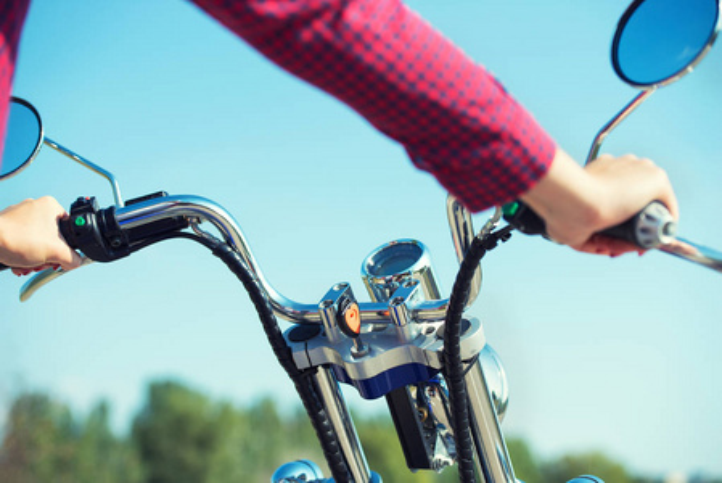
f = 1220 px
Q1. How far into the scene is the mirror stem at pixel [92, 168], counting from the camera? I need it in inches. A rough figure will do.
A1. 51 in

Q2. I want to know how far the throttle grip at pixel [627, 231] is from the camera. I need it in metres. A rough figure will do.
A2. 0.93 m

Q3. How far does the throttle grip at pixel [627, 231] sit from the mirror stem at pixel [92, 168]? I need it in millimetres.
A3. 612 mm

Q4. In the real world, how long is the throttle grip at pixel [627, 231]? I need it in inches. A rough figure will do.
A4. 5 in

